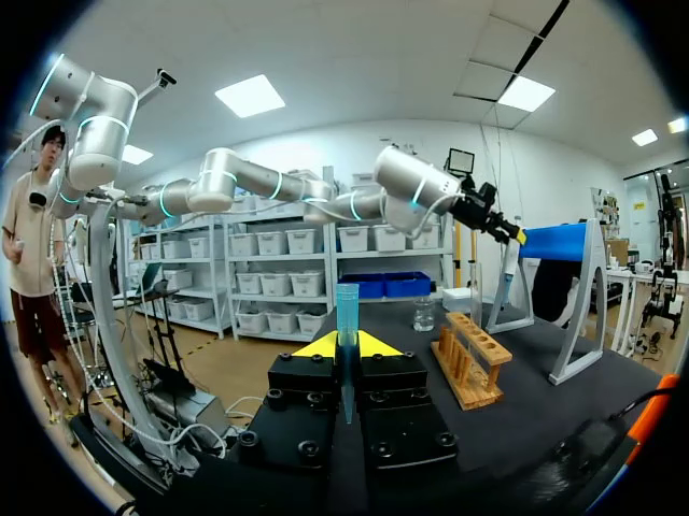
Taking depth into account, what's the distance between the point at (283, 134) and the point at (440, 208) (cm)? A rough figure will do. Leave out the unit.
Answer: 293
depth from camera for the point at (390, 117)
(Unit: cm) A rough figure will do. Leave out the unit.
Answer: 250
What's the distance to the point at (464, 267) from the camera position (cm)? A rough figure will do. Leave out the unit.
Answer: 240
If I'm looking through this camera, how far away is the point at (440, 152) (cm)? A rough figure will do. Leave out the unit.
Answer: 247
Would you say the point at (273, 140) sits under 100 centimeters away from the camera? Return a boolean.
Answer: false
Checking: how far is the point at (440, 208) from my camera right now (cm)? A rough figure will do. Leave out the unit.
Answer: 45
Camera-to-point at (283, 134) range (cm)? A rough figure will do. Leave out the unit.
Answer: 272
i need the depth for the point at (266, 343)
(Unit: cm) A rough figure will do. Leave out the unit.
Answer: 222
